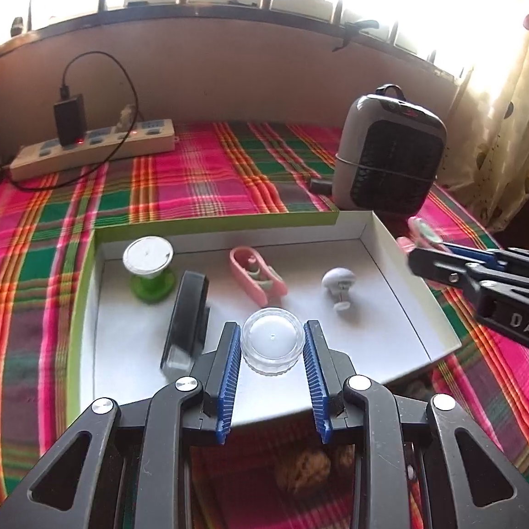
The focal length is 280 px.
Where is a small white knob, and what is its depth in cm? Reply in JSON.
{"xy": [339, 285], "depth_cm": 20.2}
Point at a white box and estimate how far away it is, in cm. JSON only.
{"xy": [403, 303], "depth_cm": 21.5}
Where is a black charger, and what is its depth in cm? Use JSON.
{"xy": [69, 120], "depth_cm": 27.2}
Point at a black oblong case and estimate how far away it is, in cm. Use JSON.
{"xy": [187, 317], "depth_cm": 15.4}
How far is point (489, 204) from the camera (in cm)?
62.7
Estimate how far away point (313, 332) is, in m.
0.110
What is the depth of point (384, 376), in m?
0.171
